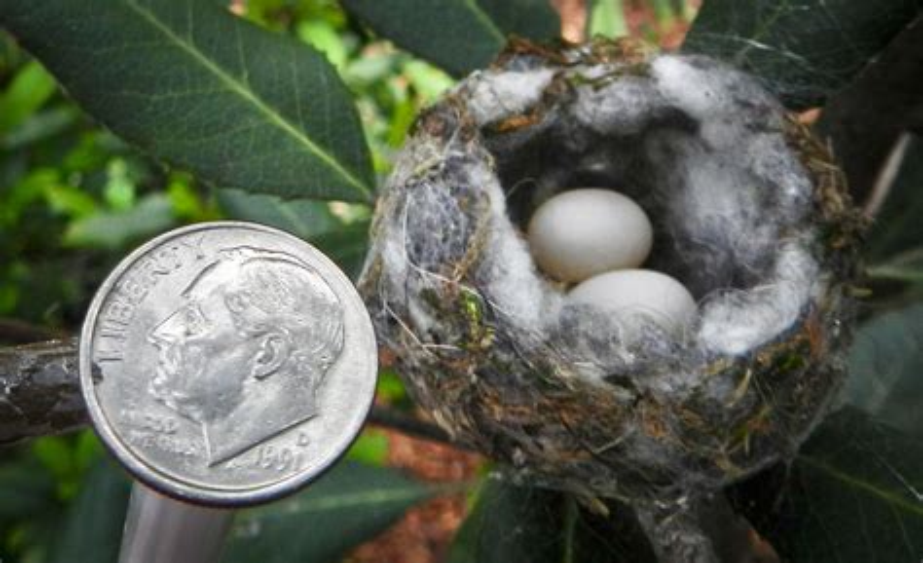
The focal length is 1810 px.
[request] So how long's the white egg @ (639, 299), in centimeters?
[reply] ~1.1 centimeters
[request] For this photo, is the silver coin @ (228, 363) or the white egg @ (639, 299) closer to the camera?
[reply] the silver coin
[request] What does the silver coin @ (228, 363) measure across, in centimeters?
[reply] ~1.8 centimeters
